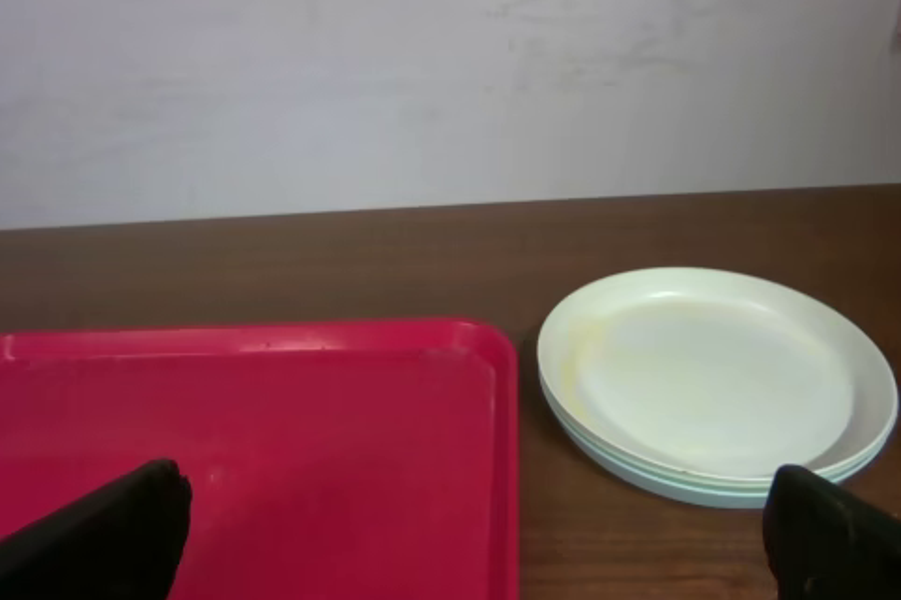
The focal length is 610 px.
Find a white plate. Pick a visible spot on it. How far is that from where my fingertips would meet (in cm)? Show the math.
Where the fingertips would meet: pixel (471, 493), depth ≈ 9.5 cm
White plate: pixel (709, 372), depth ≈ 36.0 cm
Ahead = object depth - fingertip depth = 36.0 - 9.5 = 26.5 cm
Right of the fingertips ≈ 14.1 cm
Down from the fingertips ≈ 2.6 cm
Distance = √(ahead² + right² + down²) = √(26.5² + 14.1² + 2.6²) = 30.1 cm
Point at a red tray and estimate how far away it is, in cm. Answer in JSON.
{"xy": [335, 425], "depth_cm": 35.5}
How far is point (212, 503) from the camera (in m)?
0.31
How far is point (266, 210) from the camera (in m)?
0.65
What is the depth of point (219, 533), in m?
0.29
